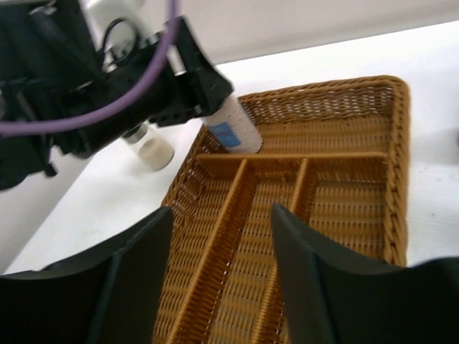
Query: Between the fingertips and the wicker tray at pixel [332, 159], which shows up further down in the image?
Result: the fingertips
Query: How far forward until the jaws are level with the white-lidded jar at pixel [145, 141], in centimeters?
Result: 29.8
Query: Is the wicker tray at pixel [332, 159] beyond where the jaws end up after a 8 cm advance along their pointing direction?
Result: yes
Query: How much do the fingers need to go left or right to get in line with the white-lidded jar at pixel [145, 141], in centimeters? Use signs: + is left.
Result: 14.8
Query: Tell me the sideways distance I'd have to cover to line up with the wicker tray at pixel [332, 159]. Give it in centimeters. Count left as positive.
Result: -12.0
